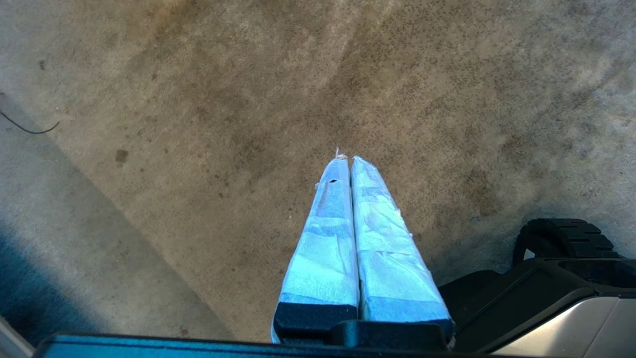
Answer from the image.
Query: How far back from the lens is the spot at 573,156?
Result: That's 0.494 m.
Query: Is the gap between the camera and the spot at 149,236 smaller than 1 m?
Result: yes
Query: the depth at the spot at 631,64?
Result: Its depth is about 0.464 m.
Query: At what distance from the camera does the spot at 304,161 appear?
Result: Estimated at 0.508 m.
Query: Compute the depth of the spot at 125,160 in camera coordinates.
Result: Somewhere near 0.517 m.
